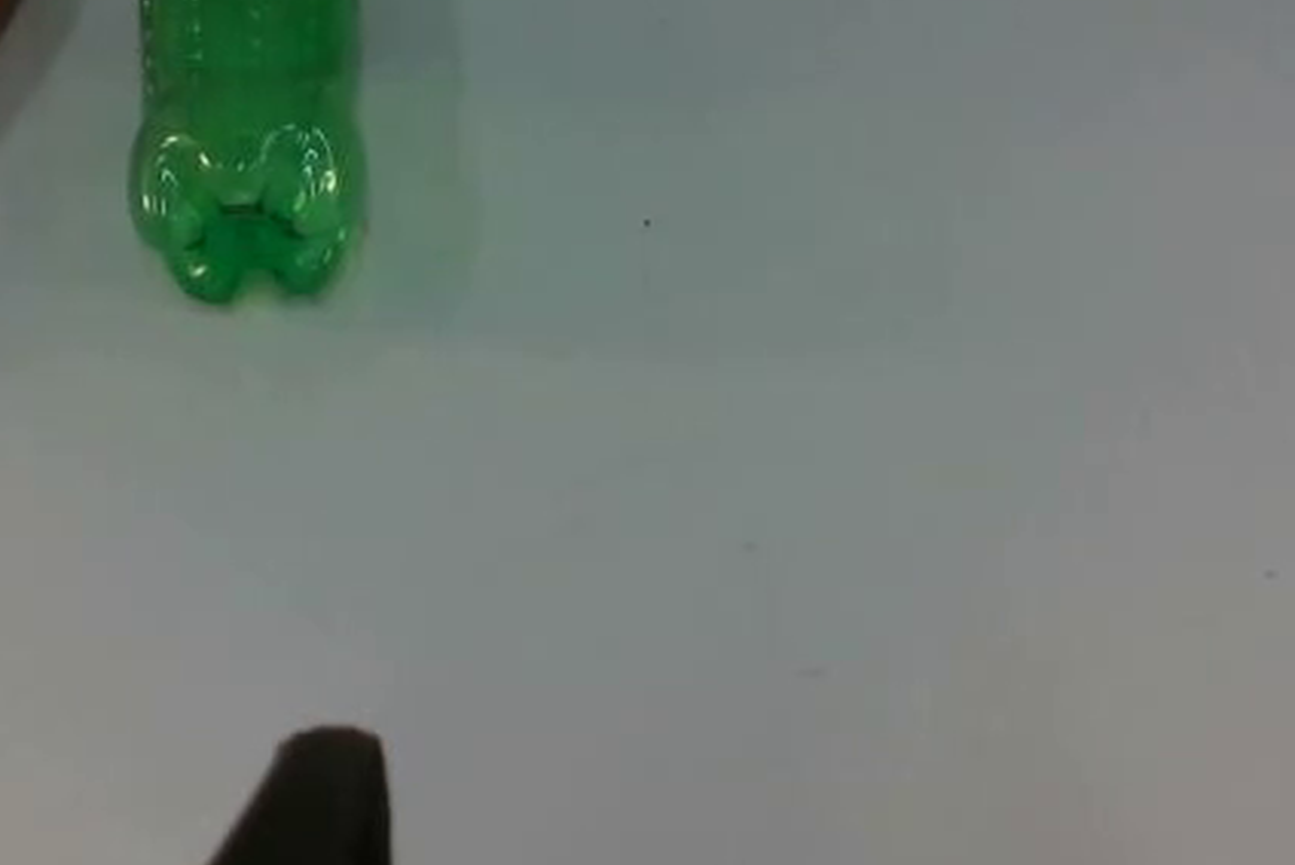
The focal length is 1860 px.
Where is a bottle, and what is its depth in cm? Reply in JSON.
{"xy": [245, 178], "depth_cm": 47.8}
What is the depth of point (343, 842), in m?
0.097
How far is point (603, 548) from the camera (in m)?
0.460
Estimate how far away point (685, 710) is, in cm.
43.2
